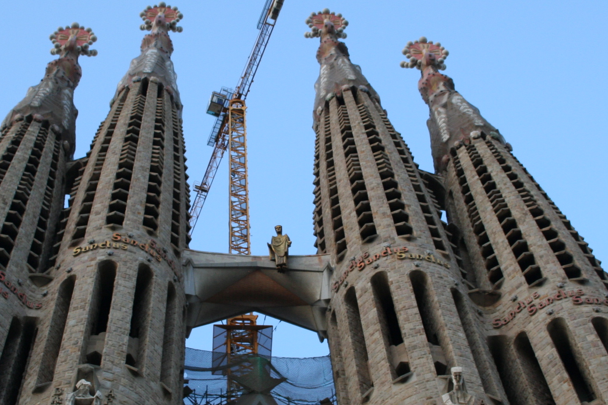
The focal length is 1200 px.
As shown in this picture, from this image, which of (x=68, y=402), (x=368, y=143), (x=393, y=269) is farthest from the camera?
(x=368, y=143)

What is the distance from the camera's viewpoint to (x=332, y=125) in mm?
44431

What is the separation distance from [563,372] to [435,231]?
8421 mm

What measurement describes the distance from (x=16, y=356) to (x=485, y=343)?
11604mm

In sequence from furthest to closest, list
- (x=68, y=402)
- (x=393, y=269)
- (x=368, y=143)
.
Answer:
(x=368, y=143)
(x=393, y=269)
(x=68, y=402)

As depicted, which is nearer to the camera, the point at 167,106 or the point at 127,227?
the point at 127,227

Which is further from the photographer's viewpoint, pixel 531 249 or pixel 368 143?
pixel 368 143

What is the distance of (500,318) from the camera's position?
31.7 m

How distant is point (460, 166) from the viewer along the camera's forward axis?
134 ft

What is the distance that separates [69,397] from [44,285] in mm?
7561

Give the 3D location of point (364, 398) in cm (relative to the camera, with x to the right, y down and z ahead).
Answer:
(145, 470, 2868)

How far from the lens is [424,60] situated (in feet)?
167

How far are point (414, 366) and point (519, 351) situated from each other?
12.2ft

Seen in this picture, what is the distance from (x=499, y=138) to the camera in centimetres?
4247

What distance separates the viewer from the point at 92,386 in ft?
83.2

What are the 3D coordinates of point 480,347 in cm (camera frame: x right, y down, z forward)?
(435, 358, 2961)

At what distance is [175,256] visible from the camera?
1368 inches

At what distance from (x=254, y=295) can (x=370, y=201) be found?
4615mm

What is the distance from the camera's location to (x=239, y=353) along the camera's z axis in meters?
45.2

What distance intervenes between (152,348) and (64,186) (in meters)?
12.6

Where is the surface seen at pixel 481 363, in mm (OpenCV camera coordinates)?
(4278, 3901, 29037)

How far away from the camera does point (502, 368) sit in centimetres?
3071
